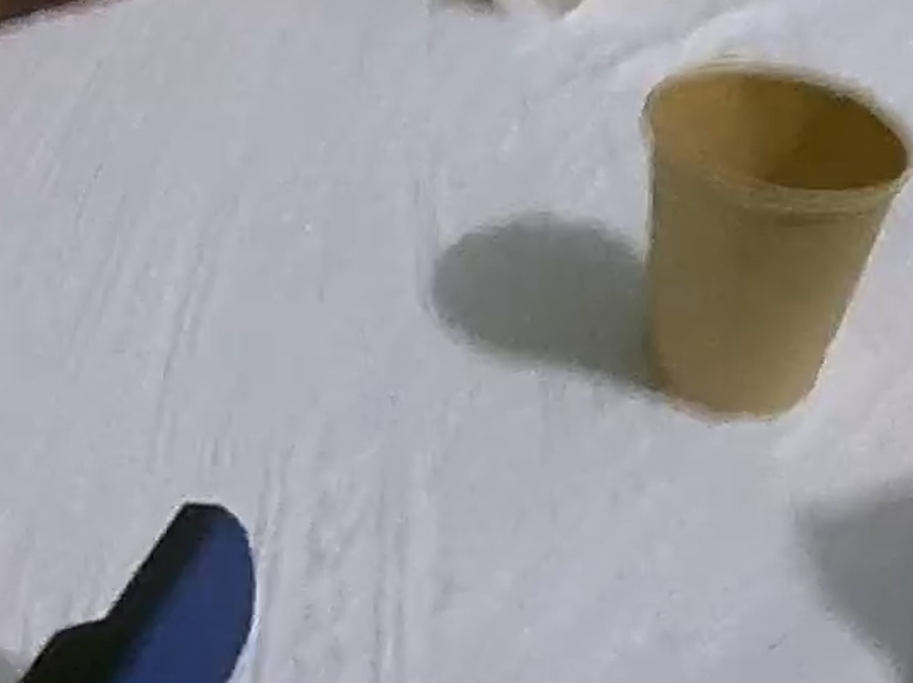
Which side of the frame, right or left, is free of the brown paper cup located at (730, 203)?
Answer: left
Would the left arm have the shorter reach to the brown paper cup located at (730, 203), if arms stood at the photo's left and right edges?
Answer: no
